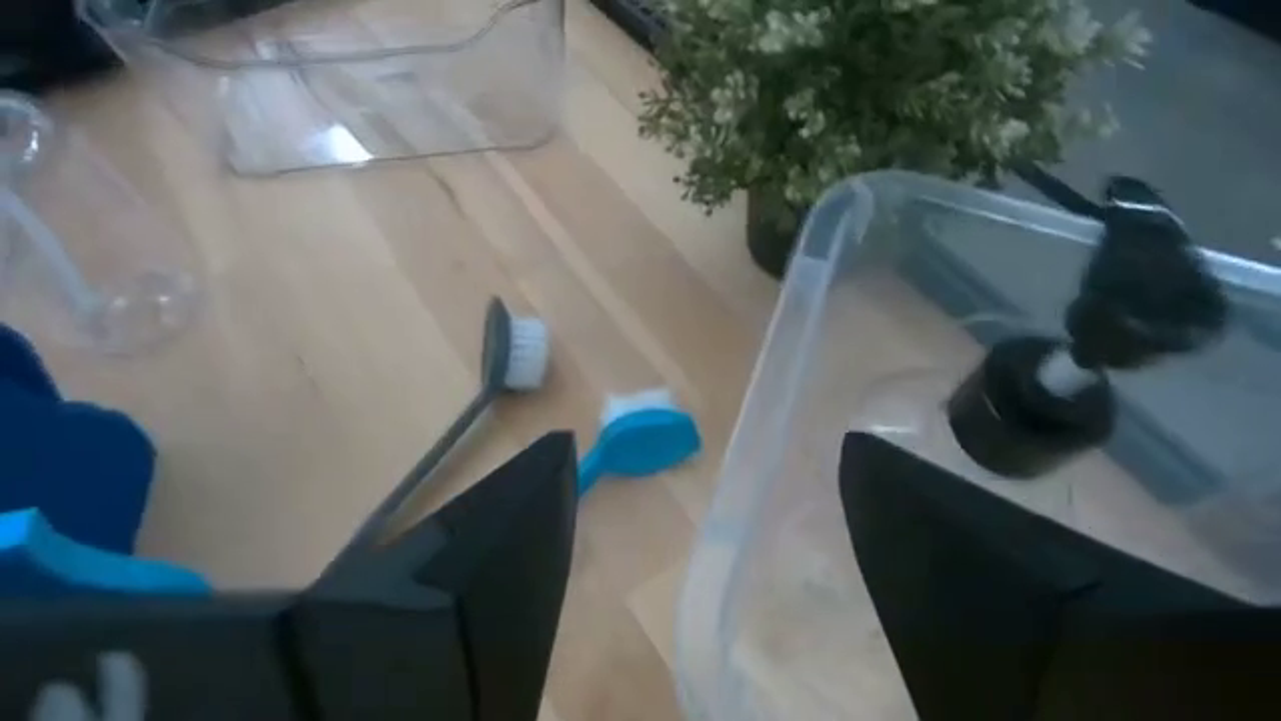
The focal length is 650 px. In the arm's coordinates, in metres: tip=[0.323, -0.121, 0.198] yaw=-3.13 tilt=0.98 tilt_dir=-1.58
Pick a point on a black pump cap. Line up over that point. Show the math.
Black pump cap: at (1021, 429)
Where the gripper would land: (651, 680)
Error right in the picture ~ 0.079 m
Error up in the picture ~ 0.026 m
Picture right, in the arm's axes = (cos(yaw), sin(yaw)) = (cos(-3.13), sin(-3.13)) = (-1.000, -0.012)
Picture up, in the arm's axes = (-sin(yaw), cos(yaw)) = (0.012, -1.000)
Move = error right * picture right + error up * picture up = 0.079 * (-1.000, -0.012) + 0.026 * (0.012, -1.000) = (-0.079, -0.027) m
Target = tip + move = (0.323, -0.121) + (-0.079, -0.027) = (0.244, -0.148) m
Distance to move = sqrt((-0.079)**2 + (-0.027)**2) = 0.083 m
Lined up before moving (within 0.02 m)? 0.083 >= 0.02, so no
